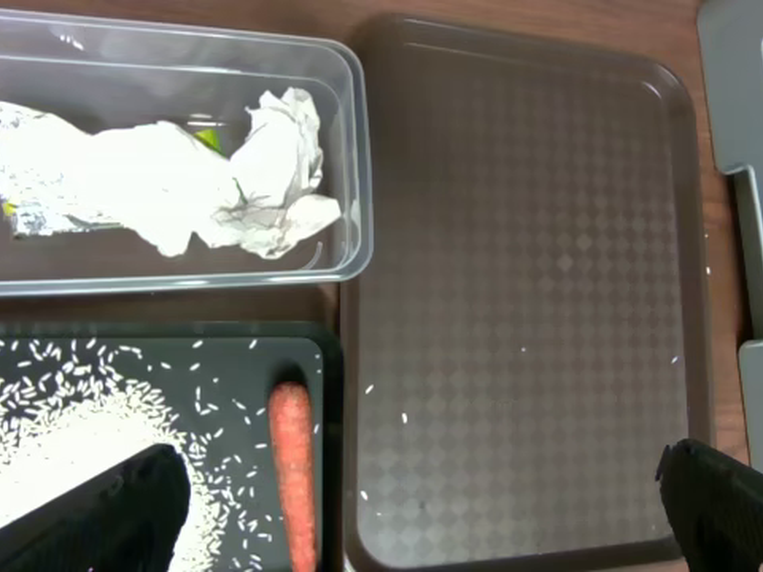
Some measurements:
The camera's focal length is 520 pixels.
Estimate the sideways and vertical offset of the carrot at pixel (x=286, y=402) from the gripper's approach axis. left: 8.2 centimetres, then down: 13.4 centimetres
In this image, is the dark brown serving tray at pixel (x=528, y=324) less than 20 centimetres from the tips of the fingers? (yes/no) no
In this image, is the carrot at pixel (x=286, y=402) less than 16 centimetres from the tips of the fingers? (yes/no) no
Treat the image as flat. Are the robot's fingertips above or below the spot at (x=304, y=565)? above
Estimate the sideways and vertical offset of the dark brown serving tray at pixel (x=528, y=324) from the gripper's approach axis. right: 8.5 centimetres, then down: 13.0 centimetres
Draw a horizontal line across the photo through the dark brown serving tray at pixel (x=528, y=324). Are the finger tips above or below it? below
